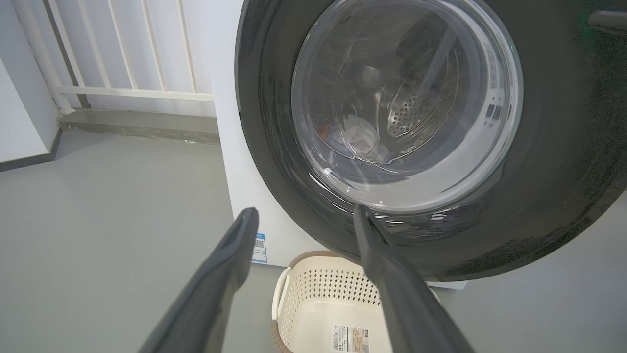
**Need depth of the white railing at (123, 88) from the camera. (in centimetres) Number only.**
116.2

**Which is the closer of the two, point (405, 208) or point (187, 40)?**
point (405, 208)

**Judging from the image, how far is the white railing at (123, 88) from point (405, 208)? (in centimetres) Number only.**
141.9

**Distance between point (48, 233) and point (86, 153) please
(in centimetres) Number only.**
50.0

**How far back from the lens is point (48, 233)? (in centimetres) Number only.**
63.5

**Range to point (58, 38)? (in centimetres) Number only.**
102.8

**Point (86, 153) or point (426, 215), which one's closer?**
point (426, 215)

**In three-dimensional space, how far apart are point (319, 57) and point (426, 215)? (in centimetres) Number only.**
34.0

